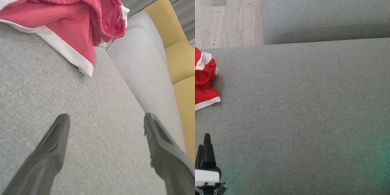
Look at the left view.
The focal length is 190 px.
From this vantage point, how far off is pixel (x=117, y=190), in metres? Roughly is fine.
Around 0.22 metres.
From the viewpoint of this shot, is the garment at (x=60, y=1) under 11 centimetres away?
No.
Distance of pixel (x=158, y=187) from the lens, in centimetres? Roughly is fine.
That's 31 centimetres.
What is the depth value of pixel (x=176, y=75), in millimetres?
Depth: 1772 millimetres.
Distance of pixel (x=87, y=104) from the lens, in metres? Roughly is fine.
The depth is 0.24 metres.
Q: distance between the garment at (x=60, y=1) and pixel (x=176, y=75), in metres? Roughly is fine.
Looks like 1.76 metres.
